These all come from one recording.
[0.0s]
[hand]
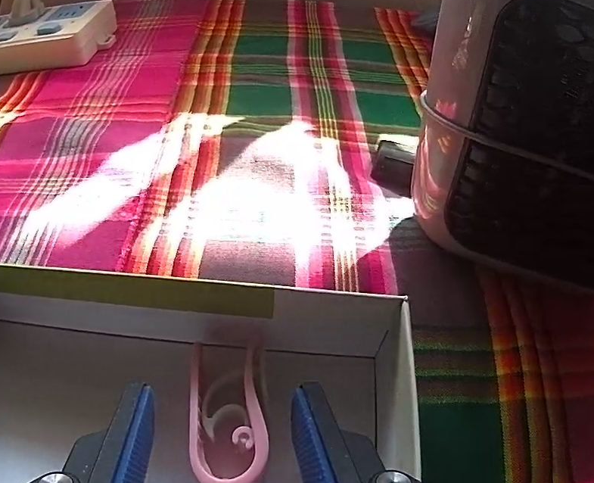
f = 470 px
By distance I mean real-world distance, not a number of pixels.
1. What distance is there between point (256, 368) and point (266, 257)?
Straight line: 2.2 in.
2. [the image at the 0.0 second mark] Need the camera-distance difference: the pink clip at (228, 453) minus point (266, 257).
My estimate is -2.6 in.
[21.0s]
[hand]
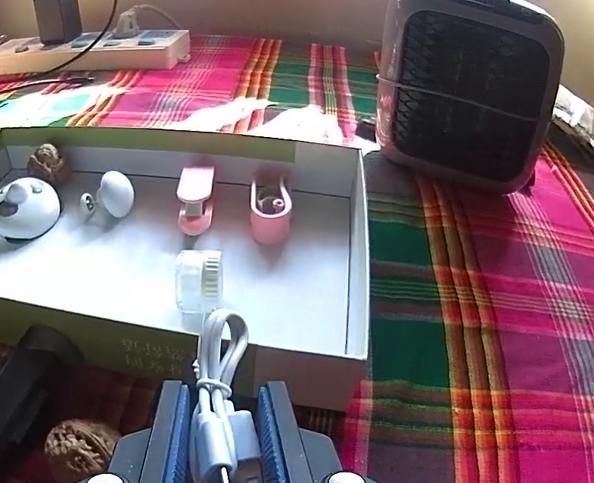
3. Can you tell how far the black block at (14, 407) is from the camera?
Somewhere near 5.2 in.
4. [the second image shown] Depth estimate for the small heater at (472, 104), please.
10.5 in or so.
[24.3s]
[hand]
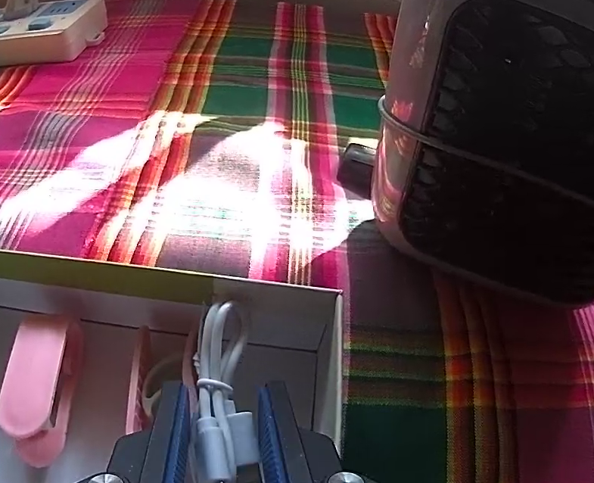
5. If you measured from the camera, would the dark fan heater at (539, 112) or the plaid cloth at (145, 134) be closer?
It's the dark fan heater.
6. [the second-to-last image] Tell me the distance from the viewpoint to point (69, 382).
Approximately 6.7 in.
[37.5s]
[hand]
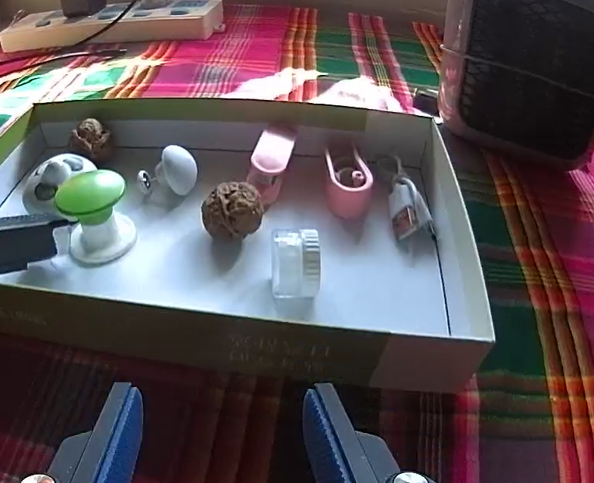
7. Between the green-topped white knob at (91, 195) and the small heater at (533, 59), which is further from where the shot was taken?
The small heater is the more distant one.
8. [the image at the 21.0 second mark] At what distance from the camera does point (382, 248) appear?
Maybe 10.0 in.
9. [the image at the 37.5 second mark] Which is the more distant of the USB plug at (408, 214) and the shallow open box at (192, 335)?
The USB plug, by depth.
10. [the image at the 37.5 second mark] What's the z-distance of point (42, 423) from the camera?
I'd say 5.6 in.
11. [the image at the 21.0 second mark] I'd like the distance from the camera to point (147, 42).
Its depth is about 17.0 in.
